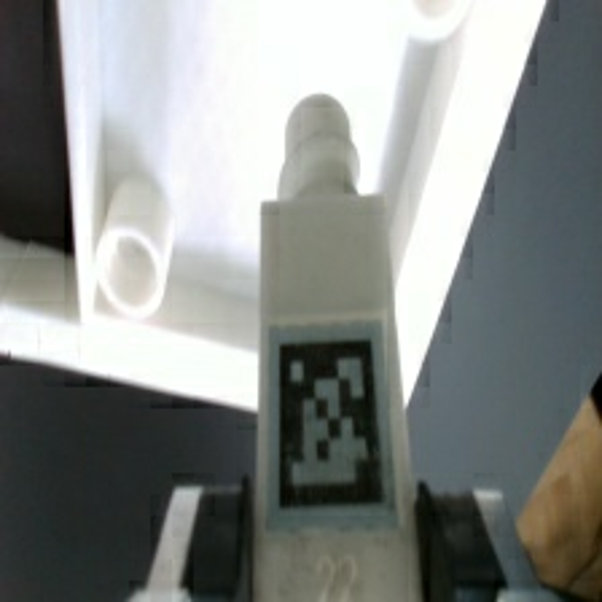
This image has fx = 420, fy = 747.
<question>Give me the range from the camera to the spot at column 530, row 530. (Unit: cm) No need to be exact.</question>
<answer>Somewhere near 161 centimetres.</answer>
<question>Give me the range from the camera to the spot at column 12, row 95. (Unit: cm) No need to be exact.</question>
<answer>Somewhere near 20 centimetres.</answer>
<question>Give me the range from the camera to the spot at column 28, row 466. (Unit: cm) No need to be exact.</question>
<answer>Somewhere near 30 centimetres.</answer>
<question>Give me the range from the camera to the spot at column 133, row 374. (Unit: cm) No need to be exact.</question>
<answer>Somewhere near 23 centimetres.</answer>
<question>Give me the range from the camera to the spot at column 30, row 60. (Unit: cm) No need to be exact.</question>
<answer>Somewhere near 20 centimetres.</answer>
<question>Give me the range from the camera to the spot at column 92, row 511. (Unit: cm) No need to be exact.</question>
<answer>Somewhere near 32 centimetres.</answer>
